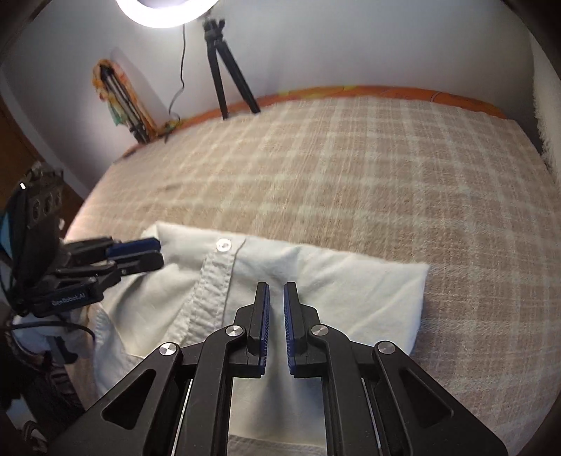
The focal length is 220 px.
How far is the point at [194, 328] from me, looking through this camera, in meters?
0.131 meters
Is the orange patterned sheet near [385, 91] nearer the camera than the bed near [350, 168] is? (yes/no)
No
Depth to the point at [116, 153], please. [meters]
0.746 meters
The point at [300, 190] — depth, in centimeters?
20.0 centimeters
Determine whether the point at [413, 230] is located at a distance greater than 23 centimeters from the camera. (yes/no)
No
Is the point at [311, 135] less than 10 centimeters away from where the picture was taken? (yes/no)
No
